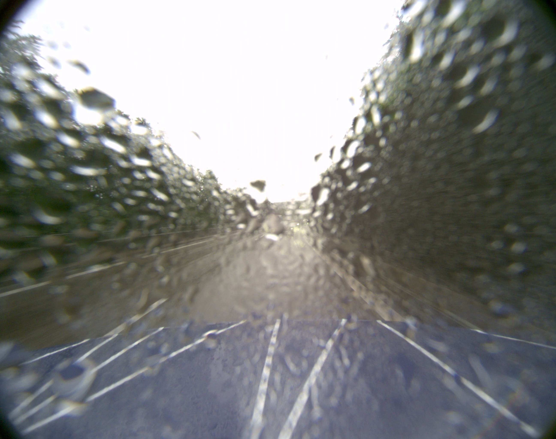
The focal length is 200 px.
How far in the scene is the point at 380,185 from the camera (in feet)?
24.0

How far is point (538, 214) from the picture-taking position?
260cm

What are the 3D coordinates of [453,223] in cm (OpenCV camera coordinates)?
(341, 4, 382)

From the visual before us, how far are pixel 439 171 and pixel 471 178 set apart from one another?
0.81m

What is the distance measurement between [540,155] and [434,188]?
187cm

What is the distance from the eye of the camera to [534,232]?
2.58m

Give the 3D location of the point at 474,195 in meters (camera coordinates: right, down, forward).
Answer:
(3.58, -0.48, 3.57)

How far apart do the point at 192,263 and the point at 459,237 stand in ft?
27.0

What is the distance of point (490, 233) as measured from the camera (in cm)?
311

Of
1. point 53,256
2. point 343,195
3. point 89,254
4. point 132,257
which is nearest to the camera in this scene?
point 53,256

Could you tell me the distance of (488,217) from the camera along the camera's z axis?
10.5 feet

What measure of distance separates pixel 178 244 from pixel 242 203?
4518cm

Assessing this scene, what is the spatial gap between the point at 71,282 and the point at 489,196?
10295 mm

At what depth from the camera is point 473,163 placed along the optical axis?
372cm

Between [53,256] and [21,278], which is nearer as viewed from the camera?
[21,278]

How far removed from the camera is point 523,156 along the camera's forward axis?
2879 millimetres

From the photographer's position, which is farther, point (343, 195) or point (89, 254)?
point (343, 195)

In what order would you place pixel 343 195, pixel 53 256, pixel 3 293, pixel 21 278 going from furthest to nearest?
pixel 343 195, pixel 53 256, pixel 21 278, pixel 3 293

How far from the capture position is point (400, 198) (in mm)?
5836

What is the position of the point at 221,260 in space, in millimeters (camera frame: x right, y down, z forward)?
(-2452, 1658, 8303)

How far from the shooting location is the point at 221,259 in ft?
27.9

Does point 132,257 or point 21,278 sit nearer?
point 21,278

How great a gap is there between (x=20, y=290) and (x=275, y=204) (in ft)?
244
